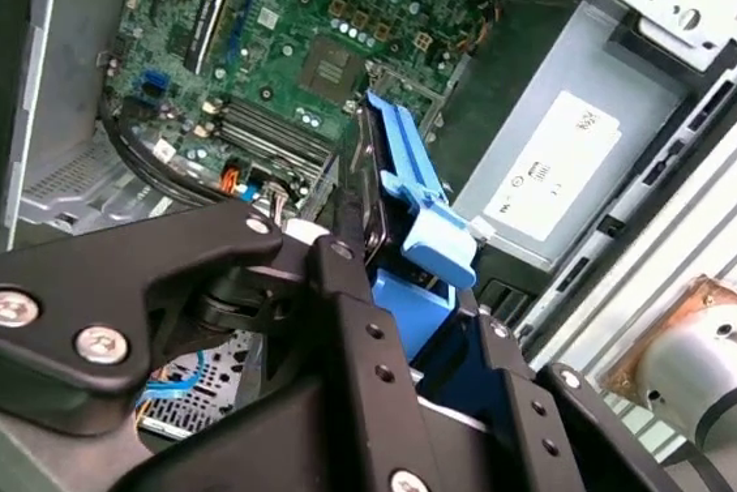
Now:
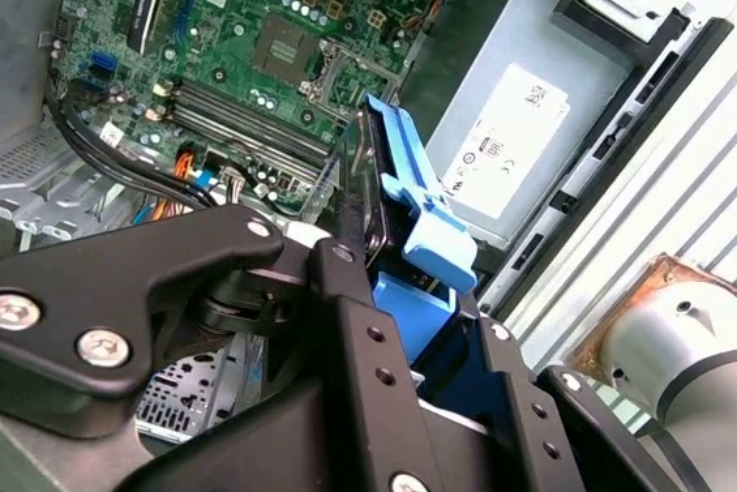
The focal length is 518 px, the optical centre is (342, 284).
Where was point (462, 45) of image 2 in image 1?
[512, 70]
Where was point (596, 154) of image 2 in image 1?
[646, 180]
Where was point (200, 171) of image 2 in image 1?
[244, 186]
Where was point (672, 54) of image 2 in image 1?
[727, 83]
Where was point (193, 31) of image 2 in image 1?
[243, 52]
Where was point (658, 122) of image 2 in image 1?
[711, 148]
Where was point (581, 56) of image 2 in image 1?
[633, 84]
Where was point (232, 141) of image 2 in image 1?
[276, 157]
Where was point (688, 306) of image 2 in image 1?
[728, 329]
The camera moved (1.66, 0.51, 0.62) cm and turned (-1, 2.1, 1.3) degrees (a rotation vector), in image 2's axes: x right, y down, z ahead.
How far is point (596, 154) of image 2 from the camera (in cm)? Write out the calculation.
Same point in image 1: (646, 180)
Lens distortion: small
Without the rotation = (646, 180) rotated by (1, -2.1, -1.3) degrees = (620, 166)
Parallax in x = 620 − 596 = 24 px
Pixels from centre = 620 − 342 = 278 px
Depth = (focal length × move right − pixels from centre × move ahead) / parallax = (518 × 1.66 − 278 × 0.62) / 24 = (859.88 − 172.36) / 24 = 687.52 / 24 = 28.6 cm
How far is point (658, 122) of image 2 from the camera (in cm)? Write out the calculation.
Same point in image 1: (711, 148)
Lens distortion: small
Without the rotation = (711, 148) rotated by (1, -2.1, -1.3) degrees = (682, 134)
Parallax in x = 682 − 658 = 24 px
Pixels from centre = 682 − 342 = 340 px
Depth = (focal length × move right − pixels from centre × move ahead) / parallax = (518 × 1.66 − 340 × 0.62) / 24 = (859.88 − 210.8) / 24 = 649.08 / 24 = 27.0 cm
